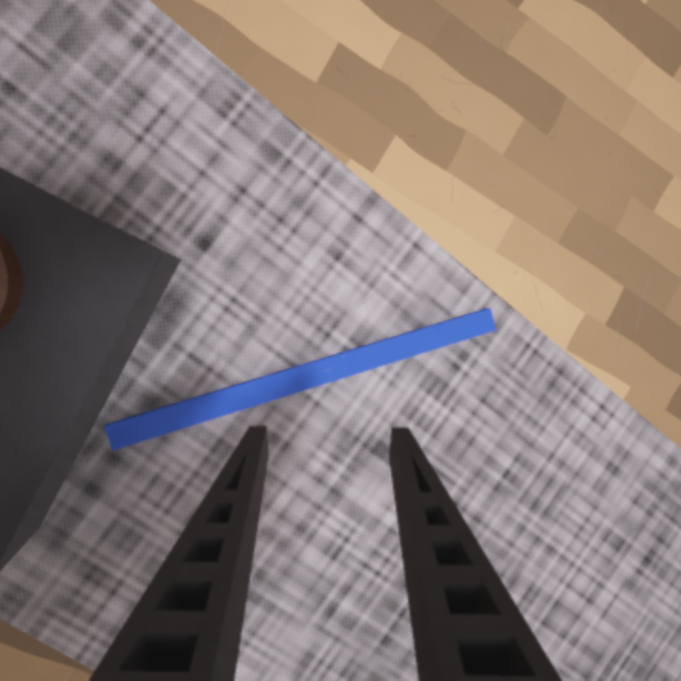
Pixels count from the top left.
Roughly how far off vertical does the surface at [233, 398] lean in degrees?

89 degrees

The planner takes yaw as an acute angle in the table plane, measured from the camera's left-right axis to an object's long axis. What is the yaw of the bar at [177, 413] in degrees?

15 degrees

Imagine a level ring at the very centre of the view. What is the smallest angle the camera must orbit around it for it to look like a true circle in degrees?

13 degrees

